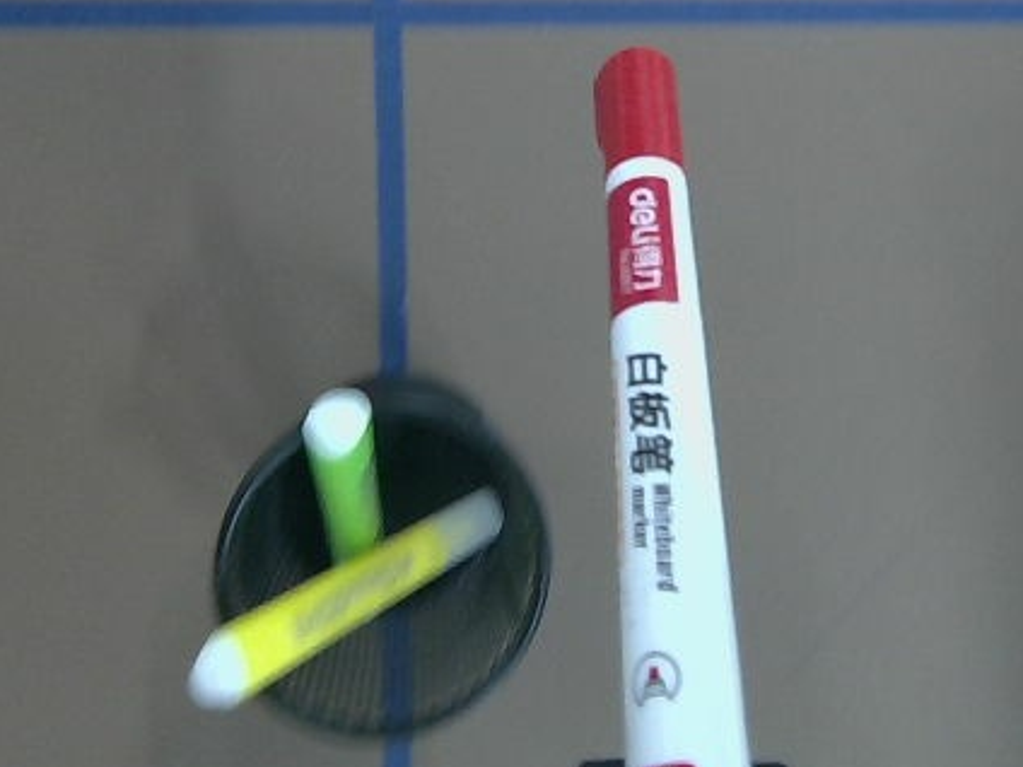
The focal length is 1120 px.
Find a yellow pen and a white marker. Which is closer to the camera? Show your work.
Yellow pen: at (293, 628), depth ≈ 28.8 cm
White marker: at (688, 753), depth ≈ 13.5 cm
Compare the depths: 13.5 < 28.8
Closer: white marker
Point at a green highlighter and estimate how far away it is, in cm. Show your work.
Location: (341, 440)
Edges: (314, 477), (374, 471)
Size in pixels = sqrt((374 - 314)^2 + (477 - 471)^2) = 60 px
Physical size ≈ 1.7 cm
Depth = focal length * physical size / size in pixels = 1120 * 1.7 / 60 = 31.7 cm
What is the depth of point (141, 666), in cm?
37.6
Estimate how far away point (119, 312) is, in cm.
37.9
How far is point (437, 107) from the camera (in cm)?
40.0
